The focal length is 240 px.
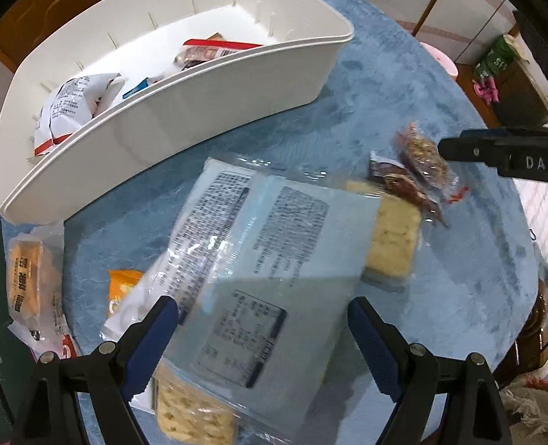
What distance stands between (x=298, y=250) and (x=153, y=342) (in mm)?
83

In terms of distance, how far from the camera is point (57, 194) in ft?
0.399

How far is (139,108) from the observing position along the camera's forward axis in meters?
0.106

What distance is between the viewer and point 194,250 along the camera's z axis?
0.399 ft

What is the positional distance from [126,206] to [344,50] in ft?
0.945

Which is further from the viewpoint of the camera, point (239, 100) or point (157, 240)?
point (157, 240)

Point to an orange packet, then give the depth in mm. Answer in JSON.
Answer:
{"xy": [122, 287], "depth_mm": 145}

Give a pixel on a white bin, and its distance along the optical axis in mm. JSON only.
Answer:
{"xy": [192, 102], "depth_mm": 128}

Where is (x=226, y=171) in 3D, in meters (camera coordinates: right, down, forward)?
(-0.031, -0.034, 0.151)

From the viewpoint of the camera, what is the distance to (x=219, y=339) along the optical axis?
103 millimetres

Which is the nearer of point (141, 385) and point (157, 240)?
point (141, 385)

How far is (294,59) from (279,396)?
0.192m

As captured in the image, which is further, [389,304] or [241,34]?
[241,34]

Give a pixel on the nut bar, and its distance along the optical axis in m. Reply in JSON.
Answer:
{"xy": [421, 153], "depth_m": 0.176}

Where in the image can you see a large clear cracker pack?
(261, 252)

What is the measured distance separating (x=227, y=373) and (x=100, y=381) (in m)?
0.065

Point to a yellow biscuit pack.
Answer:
[31,283]

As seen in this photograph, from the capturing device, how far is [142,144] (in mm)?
142

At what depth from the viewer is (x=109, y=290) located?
0.144m

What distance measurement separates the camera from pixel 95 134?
102mm

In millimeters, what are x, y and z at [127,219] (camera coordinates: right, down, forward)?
(-121, -4, 171)

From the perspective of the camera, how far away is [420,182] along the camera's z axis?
17.7cm
